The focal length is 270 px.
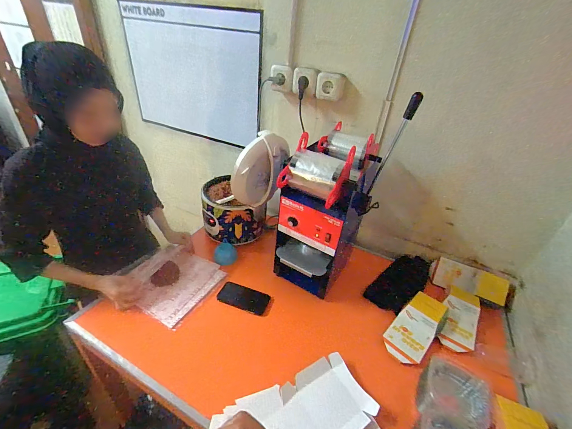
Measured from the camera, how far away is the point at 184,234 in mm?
948

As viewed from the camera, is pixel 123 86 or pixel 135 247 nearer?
pixel 135 247

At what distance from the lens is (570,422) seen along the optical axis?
58.5 centimetres

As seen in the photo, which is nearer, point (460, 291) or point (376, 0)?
point (376, 0)

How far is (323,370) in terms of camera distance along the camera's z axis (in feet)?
2.238

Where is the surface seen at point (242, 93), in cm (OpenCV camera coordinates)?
(-17.6, -48.8, 108.8)

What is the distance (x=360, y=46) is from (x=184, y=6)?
0.717 metres

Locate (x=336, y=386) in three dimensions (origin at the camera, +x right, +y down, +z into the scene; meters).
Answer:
(0.122, 0.419, 0.656)

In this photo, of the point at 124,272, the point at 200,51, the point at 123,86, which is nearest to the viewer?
the point at 124,272

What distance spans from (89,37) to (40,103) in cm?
84.9

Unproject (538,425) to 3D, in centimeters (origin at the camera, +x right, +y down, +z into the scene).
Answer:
(52.8, 44.2, 56.5)

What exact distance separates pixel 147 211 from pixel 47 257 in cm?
30.4

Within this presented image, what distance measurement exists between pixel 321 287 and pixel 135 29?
1.322 meters

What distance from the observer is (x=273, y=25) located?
91.9 centimetres

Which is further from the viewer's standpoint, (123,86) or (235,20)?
(123,86)

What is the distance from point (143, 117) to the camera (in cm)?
137.7

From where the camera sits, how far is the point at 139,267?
2.979 ft

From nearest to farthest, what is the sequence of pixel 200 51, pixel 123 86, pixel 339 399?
pixel 339 399 < pixel 200 51 < pixel 123 86

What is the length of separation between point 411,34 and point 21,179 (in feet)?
3.740

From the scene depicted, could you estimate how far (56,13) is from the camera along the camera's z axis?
123.3 centimetres

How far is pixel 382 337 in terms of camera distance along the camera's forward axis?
78.8 cm

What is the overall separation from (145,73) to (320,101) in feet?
2.906

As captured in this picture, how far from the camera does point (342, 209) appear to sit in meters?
0.721
